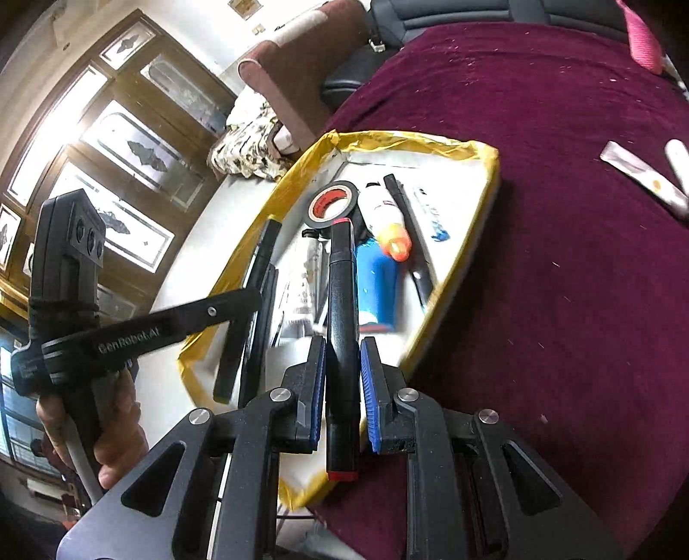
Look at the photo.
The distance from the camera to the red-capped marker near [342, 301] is 0.133 metres.
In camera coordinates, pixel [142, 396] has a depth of 1.779 metres.
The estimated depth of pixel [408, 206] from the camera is 0.212 metres.
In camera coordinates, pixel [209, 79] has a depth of 2.049 metres.
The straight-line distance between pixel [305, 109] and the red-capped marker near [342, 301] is 1.319 metres.
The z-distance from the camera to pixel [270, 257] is 0.198 metres.
